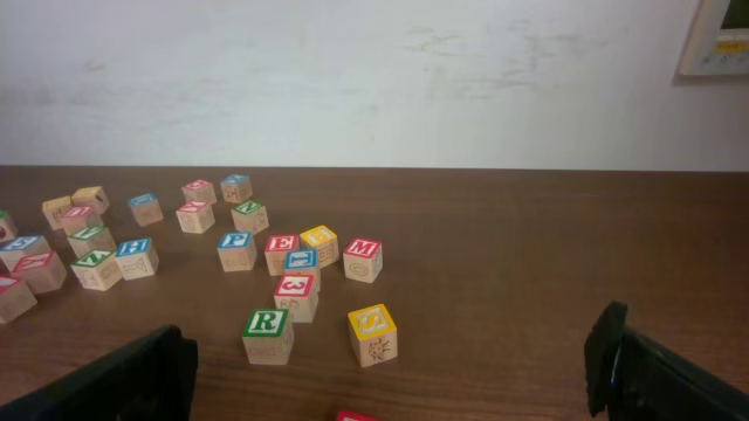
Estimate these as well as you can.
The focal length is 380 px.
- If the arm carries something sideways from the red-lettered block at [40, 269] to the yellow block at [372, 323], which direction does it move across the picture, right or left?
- right
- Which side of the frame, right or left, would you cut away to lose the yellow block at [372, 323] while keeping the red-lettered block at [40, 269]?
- right
